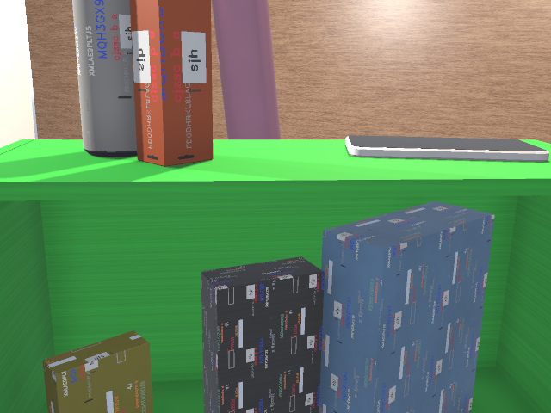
1. Looking at this photo, what's the depth of the phone near column 444, row 148?
approximately 43.7 centimeters
2. Looking at this photo, what's the depth of the box near column 404, row 311?
approximately 42.3 centimeters
3. Looking at this photo, what's the depth of the point at column 483, row 354?
approximately 61.4 centimeters
4. Looking at this photo, what's the depth of the point at column 309, row 224?
approximately 55.3 centimeters
5. Looking at this photo, what's the depth of the point at column 456, row 176?
approximately 36.9 centimeters
6. Looking at this photo, what's the depth of the point at column 149, row 222?
approximately 53.6 centimeters
